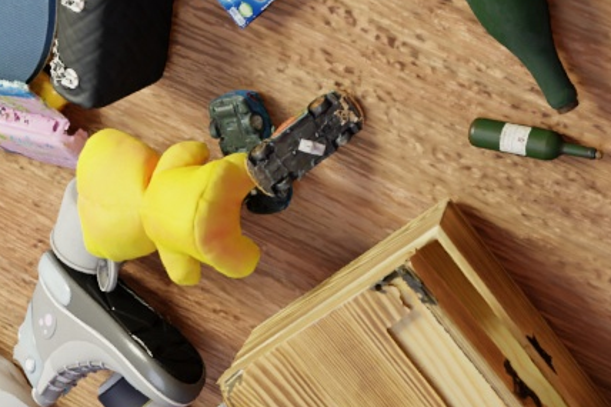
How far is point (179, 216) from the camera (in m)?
1.147
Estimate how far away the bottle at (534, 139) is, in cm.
103.8
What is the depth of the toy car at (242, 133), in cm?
119.1
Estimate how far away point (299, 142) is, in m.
1.121
